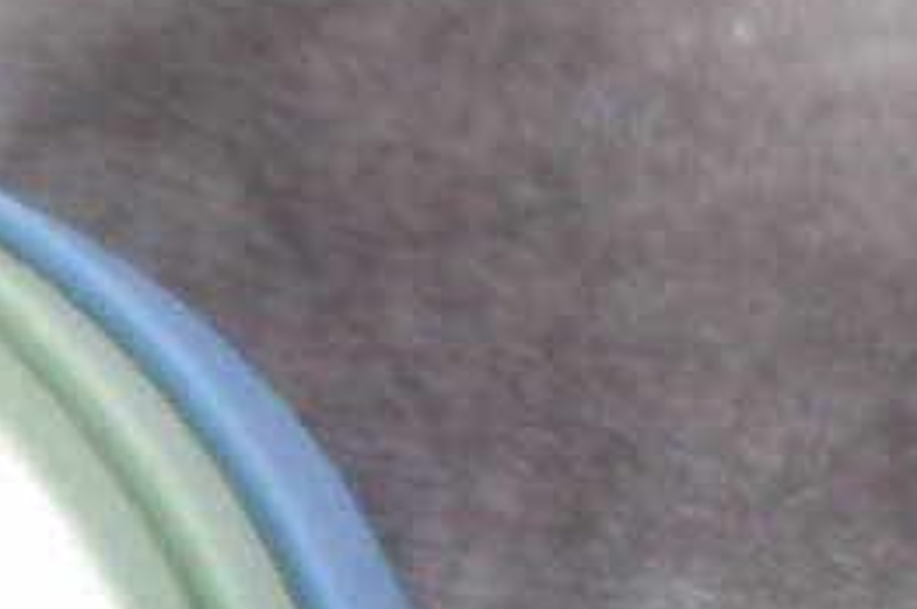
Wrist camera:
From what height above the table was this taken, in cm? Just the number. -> 16.9
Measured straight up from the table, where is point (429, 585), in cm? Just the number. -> 0.0
